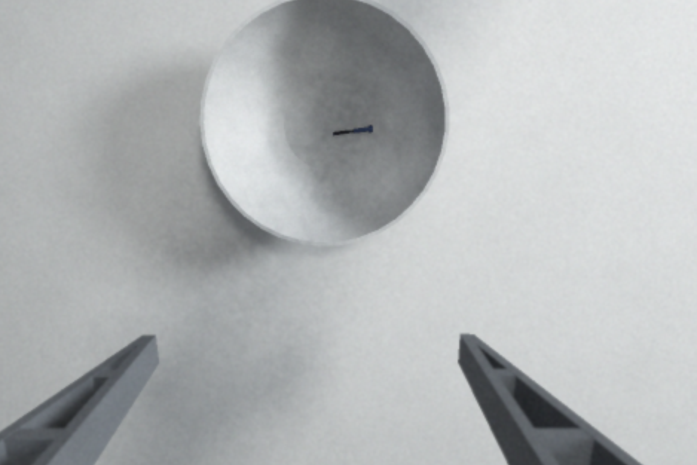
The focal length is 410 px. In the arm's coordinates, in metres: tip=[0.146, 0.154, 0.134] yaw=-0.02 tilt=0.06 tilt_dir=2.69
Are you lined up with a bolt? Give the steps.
Bolt: at (355, 131)
Going straight down, the gripper lands at: (333, 214)
Offset right in the image ≈ 0.019 m
Offset up in the image ≈ 0.066 m
Image right, in the arm's axes = (cos(yaw), sin(yaw)) = (cos(-0.02), sin(-0.02)) = (1.000, -0.020)
Image up, in the arm's axes = (-sin(yaw), cos(yaw)) = (0.020, 1.000)
Move = offset right × image right + offset up × image up = 0.019 × (1.000, -0.020) + 0.066 × (0.020, 1.000) = (0.020, 0.066) m
Goal = tip + move = (0.146, 0.154) + (0.020, 0.066) = (0.166, 0.220) m
Distance to move = √(0.020² + 0.066²) = 0.069 m
Lined up (within 0.02 m)? 0.069 ≥ 0.02, so no
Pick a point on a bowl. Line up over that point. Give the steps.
Bowl: at (317, 94)
Going straight down, the gripper lands at: (333, 214)
Offset right in the image ≈ -0.014 m
Offset up in the image ≈ 0.098 m
Image right, in the arm's axes = (cos(yaw), sin(yaw)) = (cos(-0.02), sin(-0.02)) = (1.000, -0.020)
Image up, in the arm's axes = (-sin(yaw), cos(yaw)) = (0.020, 1.000)
Move = offset right × image right + offset up × image up = -0.014 × (1.000, -0.020) + 0.098 × (0.020, 1.000) = (-0.012, 0.098) m
Goal = tip + move = (0.146, 0.154) + (-0.012, 0.098) = (0.134, 0.252) m
Distance to move = √((-0.012)² + 0.098²) = 0.099 m
Lined up before the move (within 0.02 m)? 0.099 ≥ 0.02, so no
